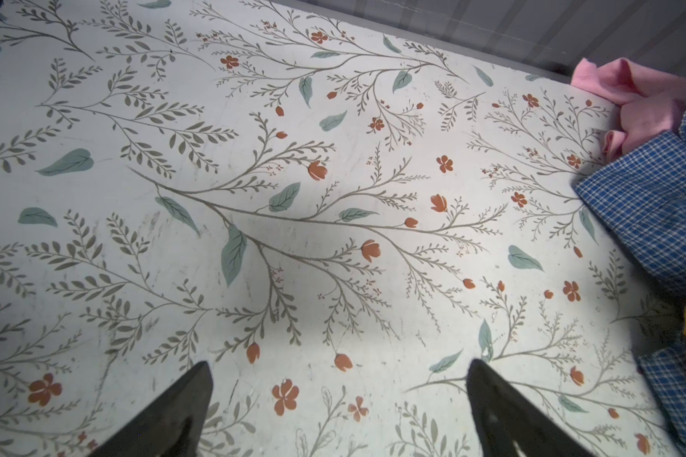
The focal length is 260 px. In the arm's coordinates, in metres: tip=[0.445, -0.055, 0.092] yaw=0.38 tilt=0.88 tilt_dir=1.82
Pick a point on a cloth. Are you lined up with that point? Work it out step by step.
Cloth: at (629, 187)
Spot straight below the gripper: (317, 363)
Gap right in the image: about 0.270 m
Gap up in the image: about 0.127 m
Image right, in the arm's axes = (cos(yaw), sin(yaw)) = (cos(0.38), sin(0.38)) = (0.929, 0.371)
Image up, in the arm's axes = (-sin(yaw), cos(yaw)) = (-0.371, 0.929)
Move = gap right * image right + gap up * image up = 0.270 * (0.929, 0.371) + 0.127 * (-0.371, 0.929) = (0.204, 0.218) m
Goal = tip + move = (0.445, -0.055) + (0.204, 0.218) = (0.649, 0.163) m
Length of the move = sqrt(0.204^2 + 0.218^2) = 0.299 m
Lined up (within 0.02 m)? 0.299 >= 0.02, so no
